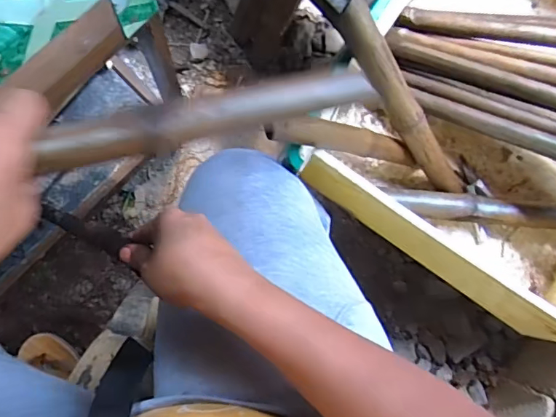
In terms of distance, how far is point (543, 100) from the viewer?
0.647 m

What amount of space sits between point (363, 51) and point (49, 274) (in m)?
0.713

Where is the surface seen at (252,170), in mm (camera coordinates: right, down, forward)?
(-25, -37, 480)

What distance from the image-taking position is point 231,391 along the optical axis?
1.350ft

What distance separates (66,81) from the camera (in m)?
0.458

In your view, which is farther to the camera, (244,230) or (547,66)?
(547,66)

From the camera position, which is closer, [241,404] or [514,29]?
[241,404]

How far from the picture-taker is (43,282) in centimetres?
89.8

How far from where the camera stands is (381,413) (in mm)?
307

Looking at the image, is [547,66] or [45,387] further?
[547,66]

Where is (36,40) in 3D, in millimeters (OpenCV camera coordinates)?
(-196, -136, 380)

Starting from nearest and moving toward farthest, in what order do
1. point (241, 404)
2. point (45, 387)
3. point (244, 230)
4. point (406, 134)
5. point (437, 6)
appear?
point (241, 404) → point (244, 230) → point (45, 387) → point (406, 134) → point (437, 6)

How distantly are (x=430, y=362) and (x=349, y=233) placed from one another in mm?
284

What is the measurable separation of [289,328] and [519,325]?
1.425 feet

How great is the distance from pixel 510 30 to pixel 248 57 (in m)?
0.496

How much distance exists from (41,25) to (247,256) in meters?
0.255

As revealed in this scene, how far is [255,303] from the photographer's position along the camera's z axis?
33.5cm

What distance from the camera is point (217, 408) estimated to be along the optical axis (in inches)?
15.55

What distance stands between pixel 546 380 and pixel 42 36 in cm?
91.8

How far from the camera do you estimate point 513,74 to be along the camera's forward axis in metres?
0.654

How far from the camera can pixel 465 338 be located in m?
0.972

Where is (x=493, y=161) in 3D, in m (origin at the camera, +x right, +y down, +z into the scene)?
(0.312, -0.070, 0.732)

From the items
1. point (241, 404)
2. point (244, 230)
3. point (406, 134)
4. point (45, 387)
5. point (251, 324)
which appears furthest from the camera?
point (406, 134)
